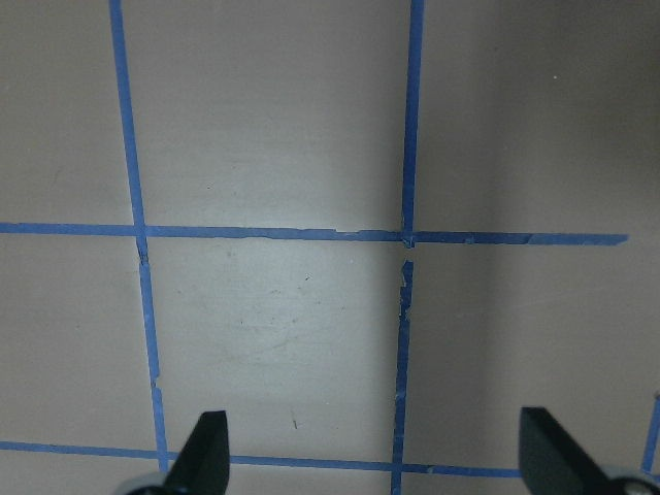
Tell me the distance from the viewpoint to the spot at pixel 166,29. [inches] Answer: Somewhere near 15.0 in.
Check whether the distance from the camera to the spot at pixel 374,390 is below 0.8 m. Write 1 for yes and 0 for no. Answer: 1
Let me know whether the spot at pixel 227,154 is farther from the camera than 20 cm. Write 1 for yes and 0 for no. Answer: 1
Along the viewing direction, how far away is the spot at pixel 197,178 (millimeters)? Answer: That's 412 mm.
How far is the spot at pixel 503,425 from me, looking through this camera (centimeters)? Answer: Approximately 45.8 cm.
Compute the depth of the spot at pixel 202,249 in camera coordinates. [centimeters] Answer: The spot at pixel 202,249 sits about 42.9 cm away.
